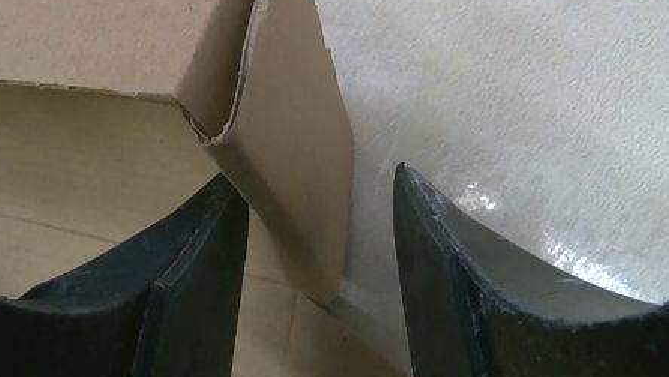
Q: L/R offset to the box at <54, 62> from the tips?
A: 41 mm to the left
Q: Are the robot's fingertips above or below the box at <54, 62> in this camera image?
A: below
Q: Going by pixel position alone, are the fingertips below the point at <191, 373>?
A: no
